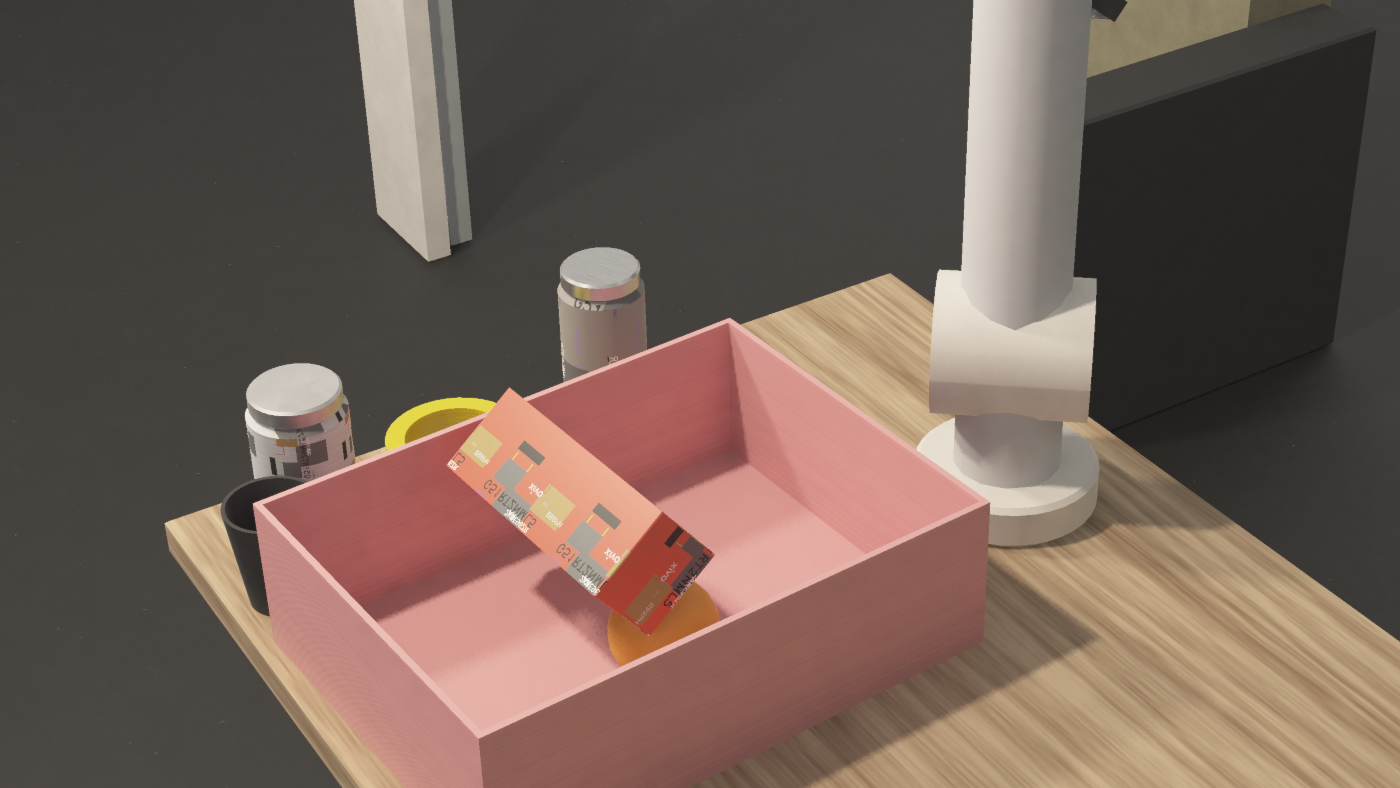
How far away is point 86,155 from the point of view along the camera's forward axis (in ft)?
12.386

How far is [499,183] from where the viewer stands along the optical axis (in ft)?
12.025

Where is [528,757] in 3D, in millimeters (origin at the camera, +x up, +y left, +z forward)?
(-221, 104, 1480)

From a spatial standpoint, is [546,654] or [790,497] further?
[790,497]

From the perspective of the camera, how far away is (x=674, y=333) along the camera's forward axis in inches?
129.63

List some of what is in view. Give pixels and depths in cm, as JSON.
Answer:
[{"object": "box", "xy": [580, 512], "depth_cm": 160.1}]

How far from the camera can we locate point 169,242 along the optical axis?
139.27 inches

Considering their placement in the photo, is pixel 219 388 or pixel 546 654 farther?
pixel 219 388

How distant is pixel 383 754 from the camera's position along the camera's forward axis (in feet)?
5.260

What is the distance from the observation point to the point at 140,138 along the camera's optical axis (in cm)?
382.0

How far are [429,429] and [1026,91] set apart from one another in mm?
544

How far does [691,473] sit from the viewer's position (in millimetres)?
1876

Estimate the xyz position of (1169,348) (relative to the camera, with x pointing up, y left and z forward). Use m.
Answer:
(0.057, -0.589, 3.052)

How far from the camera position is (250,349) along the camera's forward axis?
10.776ft

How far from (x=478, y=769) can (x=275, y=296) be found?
6.636ft

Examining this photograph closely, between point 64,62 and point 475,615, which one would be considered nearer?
point 475,615

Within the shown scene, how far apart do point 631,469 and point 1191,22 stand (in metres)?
1.504

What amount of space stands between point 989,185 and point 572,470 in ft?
1.152
